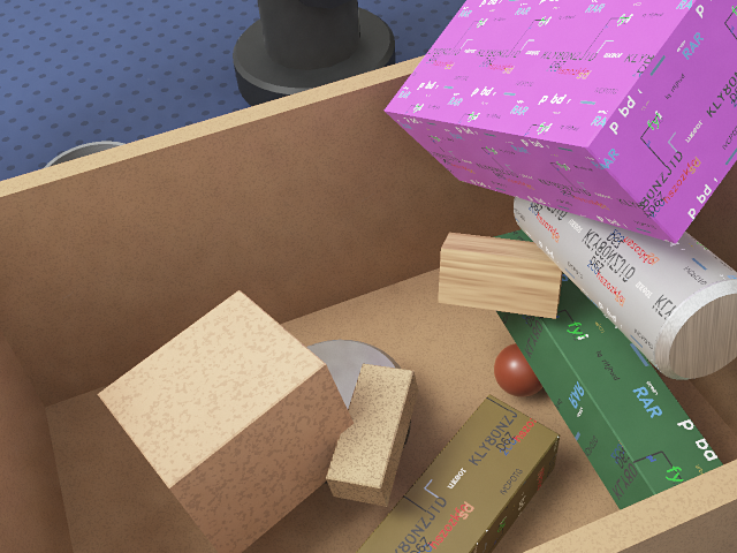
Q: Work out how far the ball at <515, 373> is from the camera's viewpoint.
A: 525mm.
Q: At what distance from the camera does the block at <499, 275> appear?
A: 484mm.
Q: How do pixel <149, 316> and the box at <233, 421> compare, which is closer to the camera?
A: The box at <233, 421>.
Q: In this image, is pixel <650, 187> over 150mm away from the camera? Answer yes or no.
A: Yes.
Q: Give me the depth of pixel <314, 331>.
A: 592mm.
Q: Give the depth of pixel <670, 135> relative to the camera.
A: 342mm.
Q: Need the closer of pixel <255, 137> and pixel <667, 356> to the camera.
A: Pixel <667, 356>.
